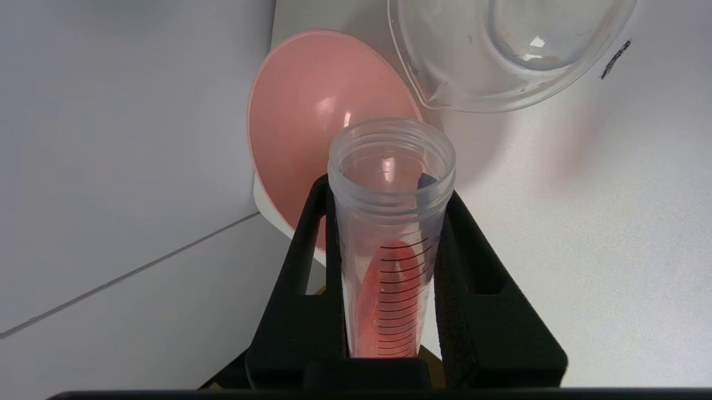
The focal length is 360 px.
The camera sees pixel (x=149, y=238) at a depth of 33.6 centimetres.
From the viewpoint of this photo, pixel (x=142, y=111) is 26.6 centimetres away.
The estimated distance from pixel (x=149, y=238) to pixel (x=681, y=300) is 40.6 centimetres.
